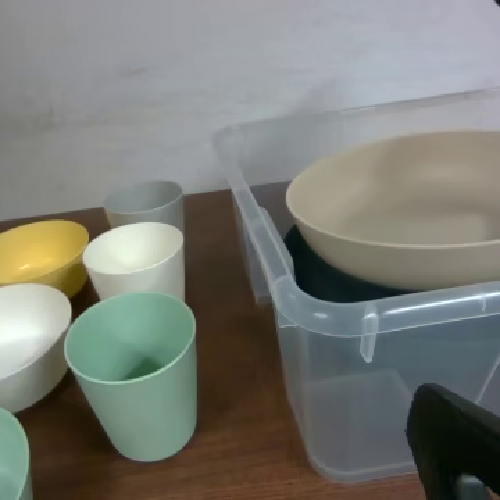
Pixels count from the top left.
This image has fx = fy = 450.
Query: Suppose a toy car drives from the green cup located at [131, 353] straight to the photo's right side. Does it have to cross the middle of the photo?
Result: yes
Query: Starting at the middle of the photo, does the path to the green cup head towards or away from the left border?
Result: towards
